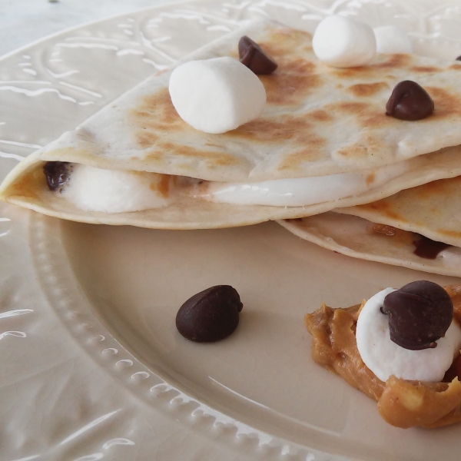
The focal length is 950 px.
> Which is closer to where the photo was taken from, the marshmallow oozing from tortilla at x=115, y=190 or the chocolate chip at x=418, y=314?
chocolate chip
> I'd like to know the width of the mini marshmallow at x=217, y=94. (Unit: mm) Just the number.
14
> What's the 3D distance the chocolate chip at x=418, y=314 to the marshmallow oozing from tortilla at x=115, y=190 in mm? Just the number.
50
